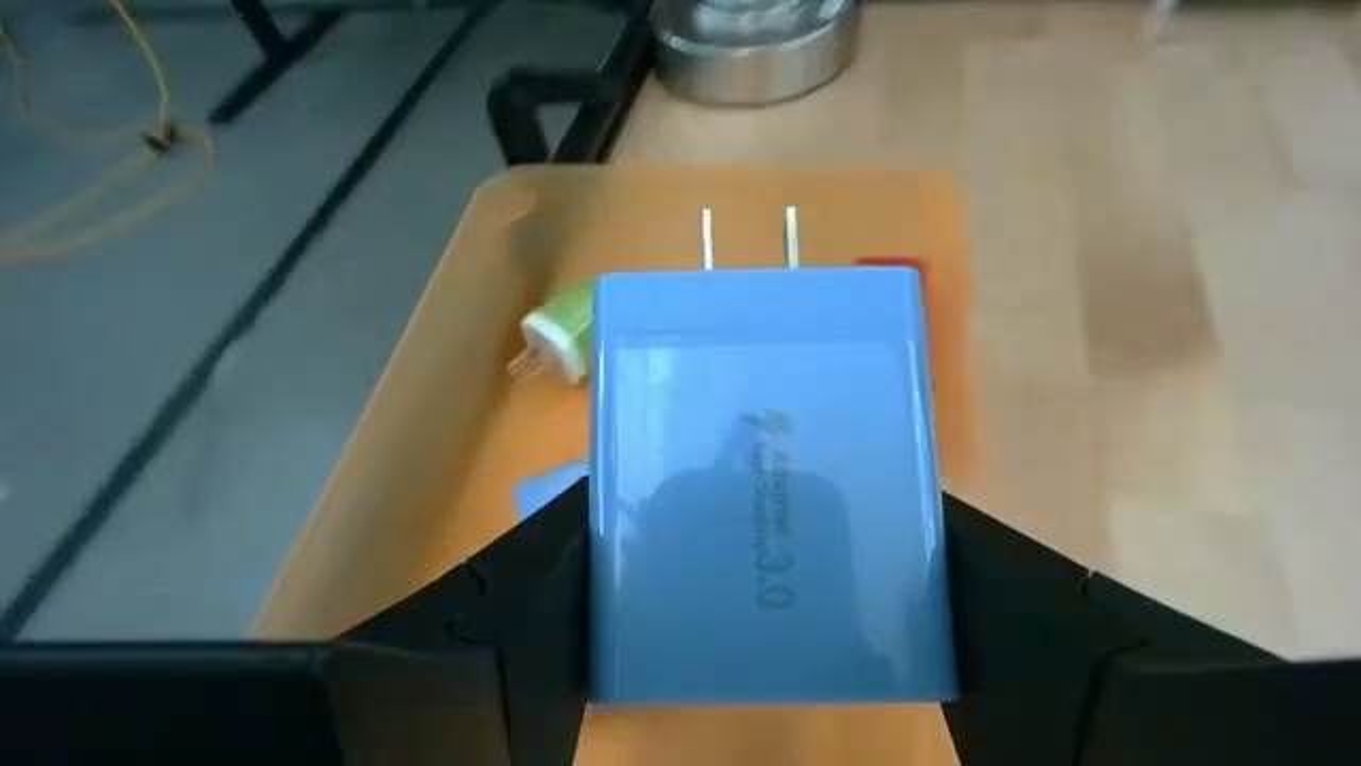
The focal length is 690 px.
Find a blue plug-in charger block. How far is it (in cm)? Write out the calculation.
Location: (773, 603)
Edges: (767, 272), (774, 703)
Apparent span = √((774 - 767)² + (703 - 272)²) = 431 px
True span ≈ 5.4 cm
Distance = focal length × true span / apparent span = 690 × 5.4 / 431 = 8.6 cm
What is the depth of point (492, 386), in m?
0.28
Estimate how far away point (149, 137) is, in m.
2.28
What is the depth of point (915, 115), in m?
0.38
